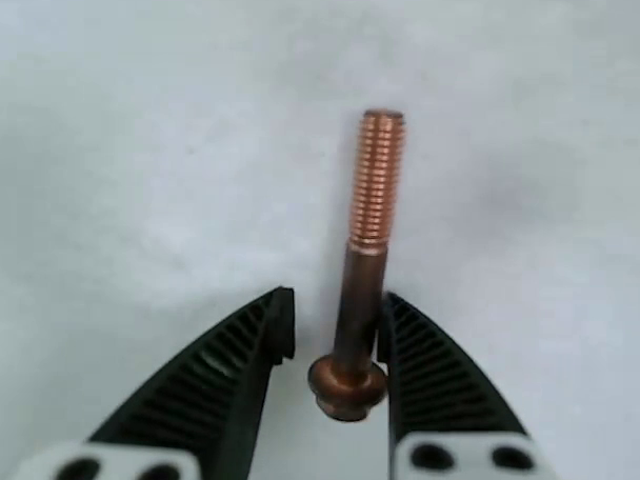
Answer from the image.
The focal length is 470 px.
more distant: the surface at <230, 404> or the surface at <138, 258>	surface at <138, 258>
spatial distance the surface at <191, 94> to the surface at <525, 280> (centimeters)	9.8
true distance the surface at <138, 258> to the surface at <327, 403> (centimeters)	6.7
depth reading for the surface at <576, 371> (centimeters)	13.2
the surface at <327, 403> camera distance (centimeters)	12.8
